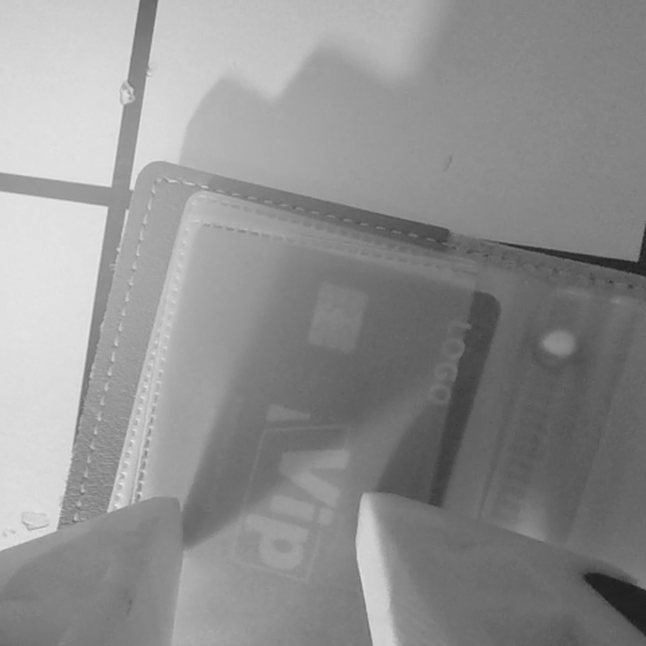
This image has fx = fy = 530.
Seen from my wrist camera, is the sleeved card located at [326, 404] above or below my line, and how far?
Up 1.6cm
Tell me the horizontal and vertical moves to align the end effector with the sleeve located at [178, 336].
Left 1.7cm / up 2.5cm
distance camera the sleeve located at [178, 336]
10.2cm
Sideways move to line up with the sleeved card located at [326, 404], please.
Right 1.1cm
